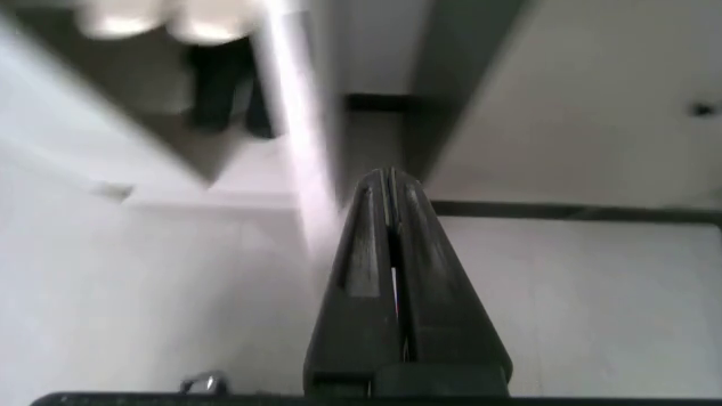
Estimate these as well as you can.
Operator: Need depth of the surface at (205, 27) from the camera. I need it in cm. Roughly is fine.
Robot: Its depth is about 38 centimeters.
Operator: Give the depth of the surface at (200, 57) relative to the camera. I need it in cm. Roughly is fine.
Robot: That's 59 centimeters.
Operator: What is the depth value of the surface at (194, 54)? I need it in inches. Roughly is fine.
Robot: Depth: 23 inches.
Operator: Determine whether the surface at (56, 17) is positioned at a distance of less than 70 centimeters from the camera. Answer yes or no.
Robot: yes
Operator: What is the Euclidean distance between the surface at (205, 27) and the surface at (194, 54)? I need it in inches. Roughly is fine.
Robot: I get 10 inches.
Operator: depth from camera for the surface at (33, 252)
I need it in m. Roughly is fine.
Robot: Looks like 0.84 meters.
